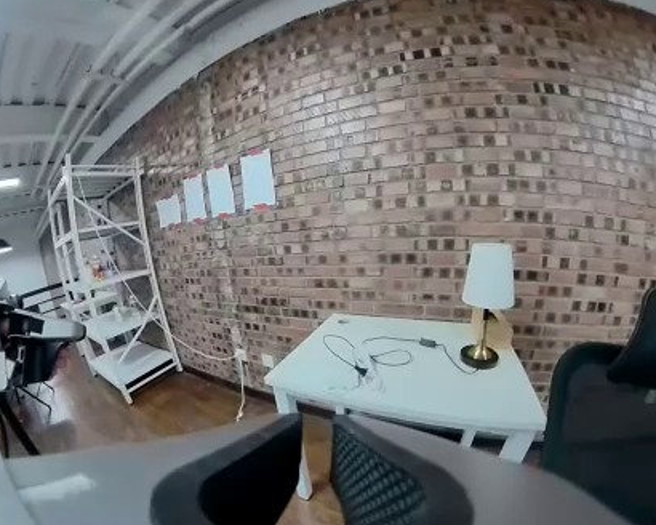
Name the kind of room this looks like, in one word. Office
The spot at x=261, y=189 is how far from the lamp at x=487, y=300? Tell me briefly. The distance is about 1.16 m.
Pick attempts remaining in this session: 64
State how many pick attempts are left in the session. 64 pick attempts
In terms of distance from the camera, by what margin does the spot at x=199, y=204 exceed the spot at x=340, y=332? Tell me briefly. by 0.48 m
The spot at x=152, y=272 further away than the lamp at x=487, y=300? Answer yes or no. Yes.
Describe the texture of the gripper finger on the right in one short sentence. It has a dimpled, grid-like texture on its dark surface.
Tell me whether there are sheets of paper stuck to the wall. Yes, there are.
